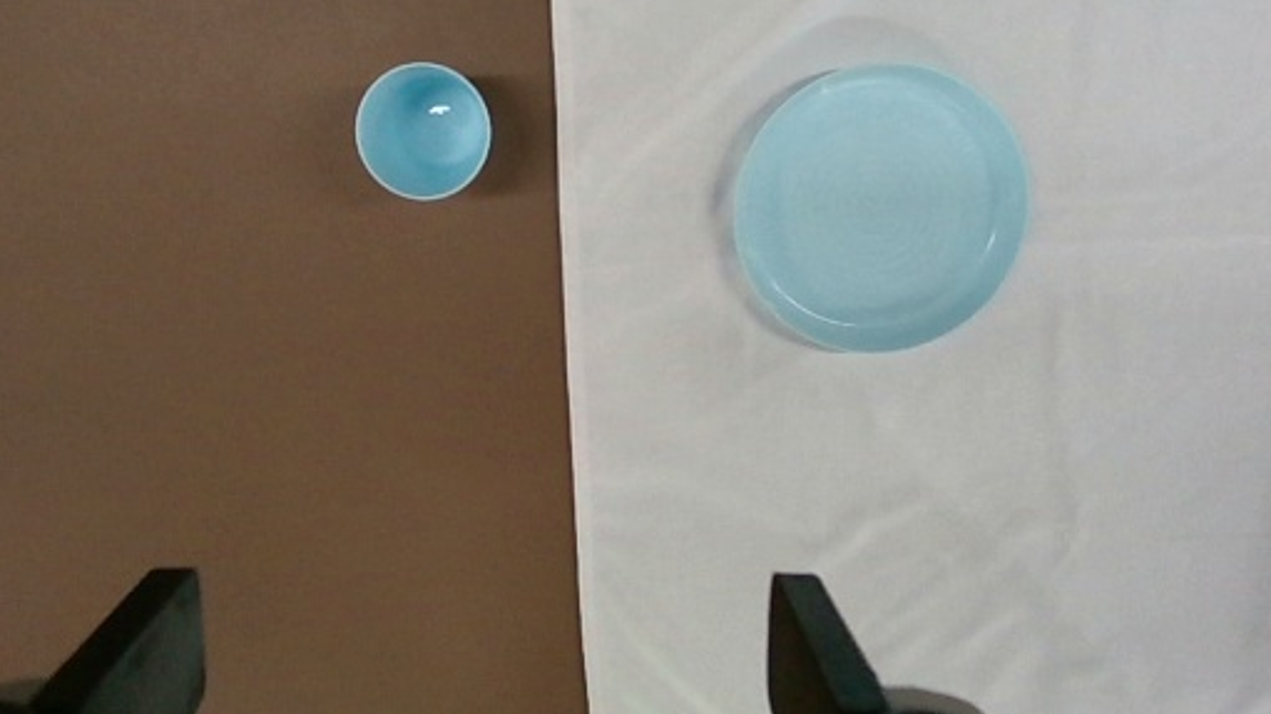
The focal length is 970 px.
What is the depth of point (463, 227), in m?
0.639
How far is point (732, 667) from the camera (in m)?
0.688
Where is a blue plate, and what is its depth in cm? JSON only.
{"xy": [879, 207], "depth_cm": 62.1}
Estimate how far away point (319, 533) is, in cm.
68.1
